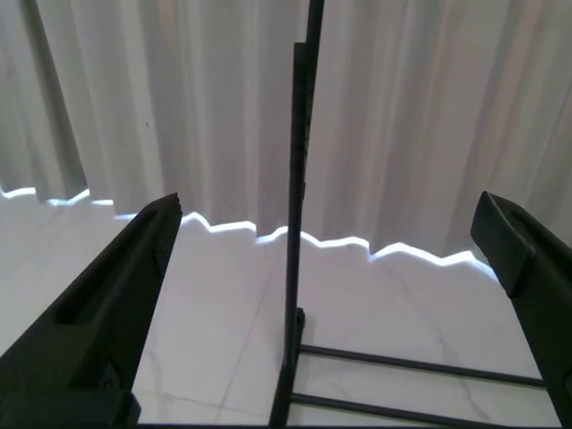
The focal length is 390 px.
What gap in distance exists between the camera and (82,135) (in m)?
1.41

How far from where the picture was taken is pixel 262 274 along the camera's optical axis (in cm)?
124.2

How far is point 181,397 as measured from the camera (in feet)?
2.86

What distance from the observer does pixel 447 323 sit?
1095 millimetres

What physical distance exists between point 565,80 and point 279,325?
1.02m

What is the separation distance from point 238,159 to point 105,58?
52.3cm

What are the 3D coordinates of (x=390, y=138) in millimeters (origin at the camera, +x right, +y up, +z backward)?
(325, 234, -1192)

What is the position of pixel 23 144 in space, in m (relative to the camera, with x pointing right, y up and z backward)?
(-0.988, 0.262, -1.472)

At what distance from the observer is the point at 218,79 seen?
120.7 centimetres

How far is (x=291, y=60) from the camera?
114.5 centimetres

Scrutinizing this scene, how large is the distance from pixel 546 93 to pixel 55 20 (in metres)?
1.48

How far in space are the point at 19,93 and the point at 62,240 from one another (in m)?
0.53

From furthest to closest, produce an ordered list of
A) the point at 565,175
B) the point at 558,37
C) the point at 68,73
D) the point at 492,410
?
the point at 68,73
the point at 565,175
the point at 558,37
the point at 492,410

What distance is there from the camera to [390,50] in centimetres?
108.4

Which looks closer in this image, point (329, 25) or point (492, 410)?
point (492, 410)

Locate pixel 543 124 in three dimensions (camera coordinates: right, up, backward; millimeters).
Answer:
(739, 258, -1078)

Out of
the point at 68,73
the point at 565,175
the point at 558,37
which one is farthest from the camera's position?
the point at 68,73

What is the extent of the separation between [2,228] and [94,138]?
17.51 inches

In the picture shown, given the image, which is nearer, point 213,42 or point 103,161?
point 213,42

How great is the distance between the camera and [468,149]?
3.794ft

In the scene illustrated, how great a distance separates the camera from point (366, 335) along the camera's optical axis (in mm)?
1046

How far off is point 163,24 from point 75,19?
27.2cm
